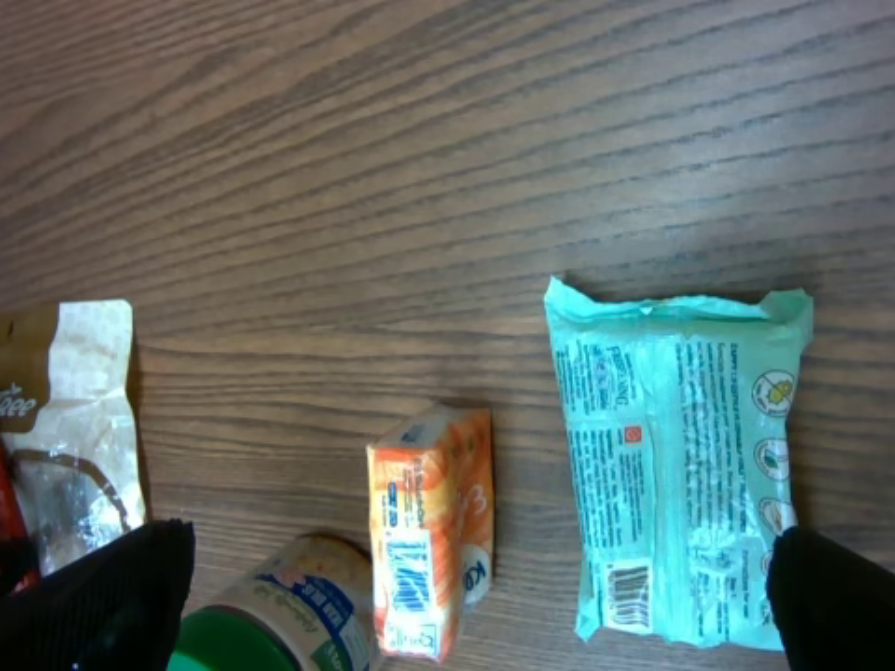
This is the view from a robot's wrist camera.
### The tan plastic snack pouch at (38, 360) would linger in the frame longest under a pan in which direction, right or left?
left

### Tap the barcode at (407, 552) on its left side, camera view. Does the barcode end up closer or farther, relative to the tan plastic snack pouch?
farther

### Treated as a south-up map, would the tan plastic snack pouch lie to the north of the barcode?
no

